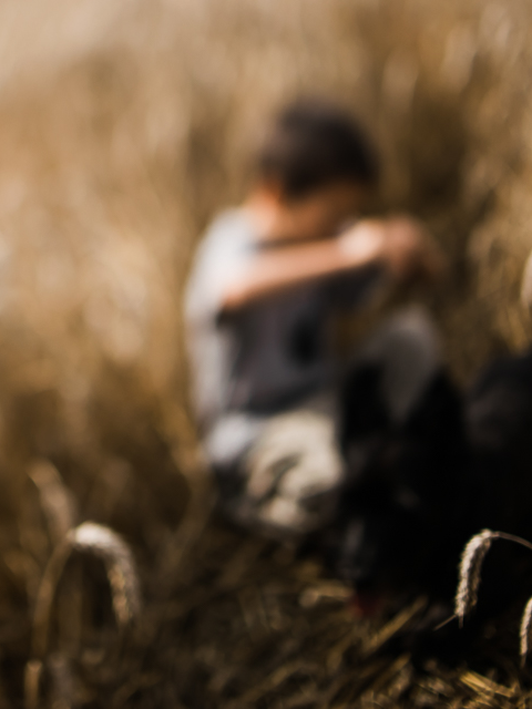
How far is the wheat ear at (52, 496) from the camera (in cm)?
106.2
